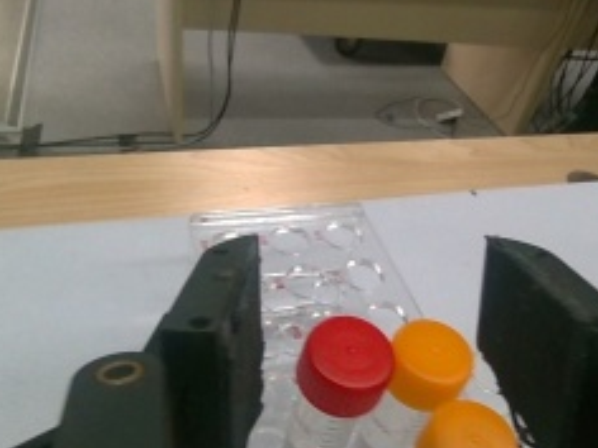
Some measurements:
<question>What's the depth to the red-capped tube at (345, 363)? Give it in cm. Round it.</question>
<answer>12 centimetres.</answer>
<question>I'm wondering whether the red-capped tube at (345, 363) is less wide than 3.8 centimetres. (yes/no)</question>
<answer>Yes.</answer>
